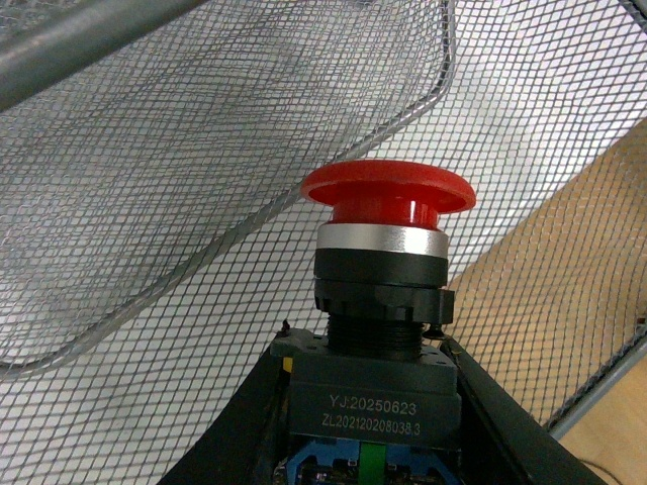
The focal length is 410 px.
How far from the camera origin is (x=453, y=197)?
0.08 meters

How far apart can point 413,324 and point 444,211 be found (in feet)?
0.08

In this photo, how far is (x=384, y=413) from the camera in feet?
0.24

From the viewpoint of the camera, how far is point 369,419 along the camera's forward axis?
72 mm

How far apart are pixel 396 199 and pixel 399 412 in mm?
40

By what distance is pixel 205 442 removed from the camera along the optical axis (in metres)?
0.07

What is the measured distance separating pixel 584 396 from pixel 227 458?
0.375 ft

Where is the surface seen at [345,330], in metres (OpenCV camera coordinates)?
(0.004, 0.016, 0.080)

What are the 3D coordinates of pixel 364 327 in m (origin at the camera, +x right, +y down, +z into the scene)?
(0.008, 0.015, 0.078)

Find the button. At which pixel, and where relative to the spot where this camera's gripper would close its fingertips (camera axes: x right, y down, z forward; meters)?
(389, 233), offset (0.004, -0.024, -0.024)

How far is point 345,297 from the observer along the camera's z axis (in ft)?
0.26

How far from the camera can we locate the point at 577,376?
0.430ft

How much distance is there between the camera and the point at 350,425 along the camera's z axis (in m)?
0.07

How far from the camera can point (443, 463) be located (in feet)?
0.24

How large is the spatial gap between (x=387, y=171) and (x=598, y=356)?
110 mm
